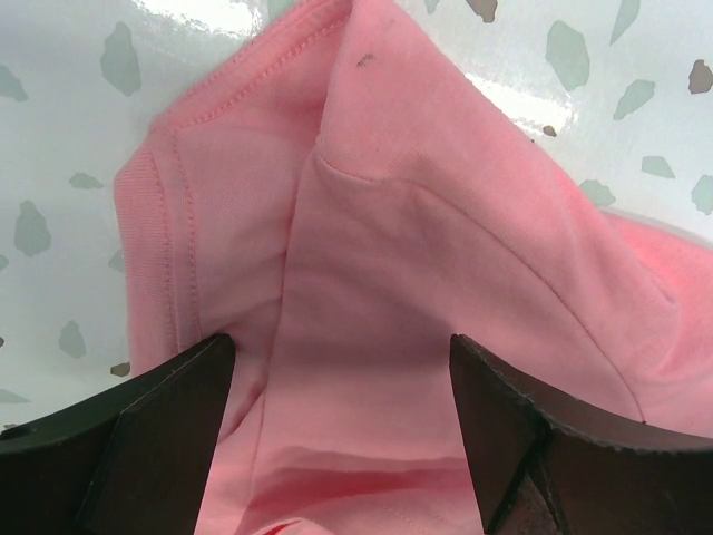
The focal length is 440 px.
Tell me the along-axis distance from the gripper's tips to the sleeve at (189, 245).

1.1 cm.

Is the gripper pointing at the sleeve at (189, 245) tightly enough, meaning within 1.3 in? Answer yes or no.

No.

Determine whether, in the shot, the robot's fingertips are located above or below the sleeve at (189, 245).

Below.

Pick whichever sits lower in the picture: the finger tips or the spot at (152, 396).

The spot at (152, 396).

